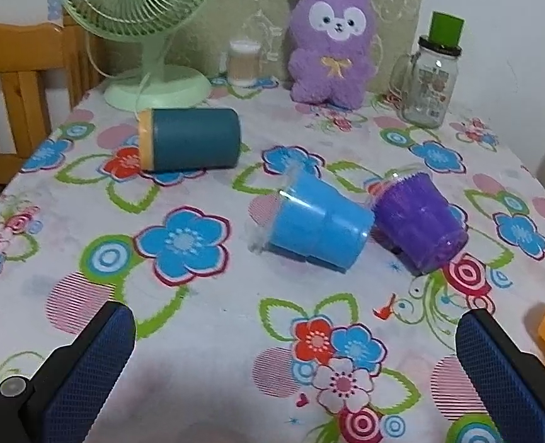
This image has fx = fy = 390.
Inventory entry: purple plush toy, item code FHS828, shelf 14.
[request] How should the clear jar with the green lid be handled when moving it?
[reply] Grip its body gently and keep it upright.
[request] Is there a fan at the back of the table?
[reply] Yes, a pale green fan stands at the back left.
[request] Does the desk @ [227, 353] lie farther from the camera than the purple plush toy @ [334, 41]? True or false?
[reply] false
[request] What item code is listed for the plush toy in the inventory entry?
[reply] FHS828
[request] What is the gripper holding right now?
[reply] The gripper isn't holding anything; its two dark fingers are open and empty.
